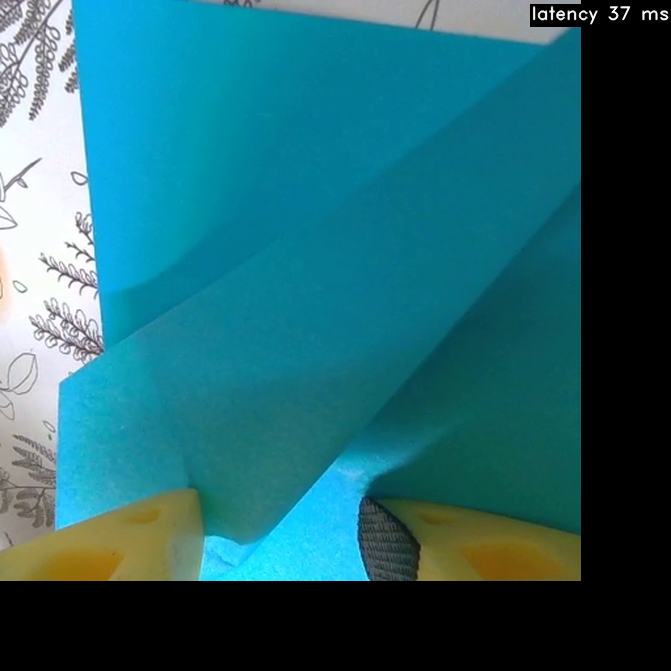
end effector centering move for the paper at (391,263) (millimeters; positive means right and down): 12, -49
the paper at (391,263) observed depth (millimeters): 68
